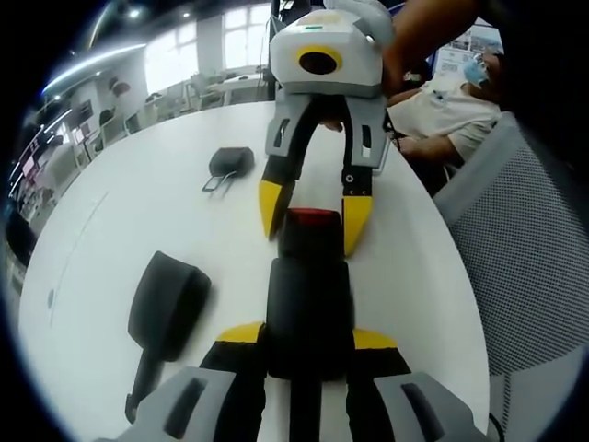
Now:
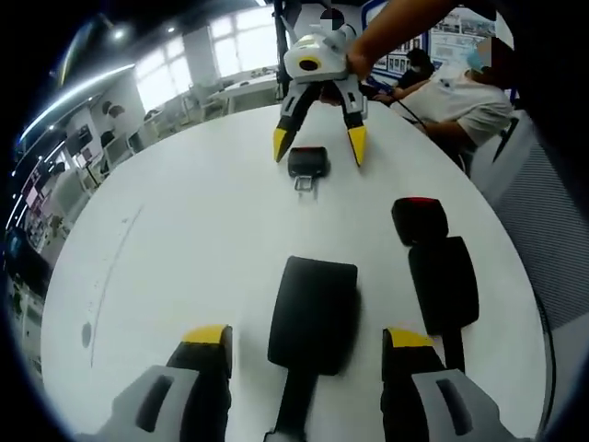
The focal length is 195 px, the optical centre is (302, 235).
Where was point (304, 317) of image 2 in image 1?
[149, 304]
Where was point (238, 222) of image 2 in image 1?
[157, 216]
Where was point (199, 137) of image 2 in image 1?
[171, 130]
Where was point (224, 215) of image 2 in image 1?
[150, 209]
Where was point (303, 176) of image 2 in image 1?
[223, 176]
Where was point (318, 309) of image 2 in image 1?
[159, 302]
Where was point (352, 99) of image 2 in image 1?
moved
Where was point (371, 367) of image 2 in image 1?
hidden
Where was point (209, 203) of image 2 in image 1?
[146, 196]
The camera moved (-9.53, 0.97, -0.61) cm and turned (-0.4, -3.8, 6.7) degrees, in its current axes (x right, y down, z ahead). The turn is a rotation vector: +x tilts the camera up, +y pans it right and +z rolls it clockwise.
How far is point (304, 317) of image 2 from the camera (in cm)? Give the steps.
In image 1: (149, 304)
Lens distortion: too large to triangulate
Depth ≈ 11.2 cm
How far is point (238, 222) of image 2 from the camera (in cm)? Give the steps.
In image 1: (157, 216)
Lens distortion: too large to triangulate
Depth ≈ 20.5 cm
